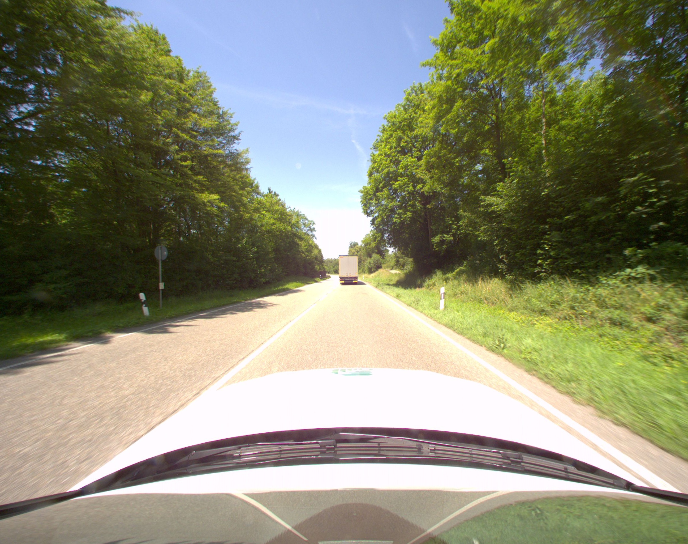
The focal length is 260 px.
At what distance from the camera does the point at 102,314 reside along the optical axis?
978cm

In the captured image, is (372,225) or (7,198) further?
(372,225)

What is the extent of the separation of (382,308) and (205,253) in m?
17.4

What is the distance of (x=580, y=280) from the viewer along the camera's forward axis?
26.1ft

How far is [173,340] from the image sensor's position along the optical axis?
6.03m

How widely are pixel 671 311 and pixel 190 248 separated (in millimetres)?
22221

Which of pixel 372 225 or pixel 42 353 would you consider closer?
pixel 42 353

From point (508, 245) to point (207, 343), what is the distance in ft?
39.0

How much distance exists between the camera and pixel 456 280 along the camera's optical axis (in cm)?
1632

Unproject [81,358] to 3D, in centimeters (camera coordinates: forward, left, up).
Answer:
(483, 502, -164)

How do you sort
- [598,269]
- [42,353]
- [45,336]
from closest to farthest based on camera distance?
[42,353], [45,336], [598,269]

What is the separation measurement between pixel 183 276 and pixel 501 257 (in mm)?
18965

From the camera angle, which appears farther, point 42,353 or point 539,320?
point 539,320

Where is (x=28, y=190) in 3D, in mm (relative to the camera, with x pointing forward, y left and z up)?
(8031, 10003, 2470)

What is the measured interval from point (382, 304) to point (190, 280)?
1404 centimetres

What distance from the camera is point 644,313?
536 centimetres

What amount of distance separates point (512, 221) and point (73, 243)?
1764 centimetres

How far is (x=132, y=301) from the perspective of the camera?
1339 centimetres

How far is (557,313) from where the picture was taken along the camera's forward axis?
756 cm

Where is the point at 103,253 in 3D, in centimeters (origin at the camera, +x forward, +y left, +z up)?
(1151, 1095, 77)

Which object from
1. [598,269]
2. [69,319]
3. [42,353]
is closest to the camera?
[42,353]

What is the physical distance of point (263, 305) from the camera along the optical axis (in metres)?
12.7

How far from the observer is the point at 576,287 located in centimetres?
742
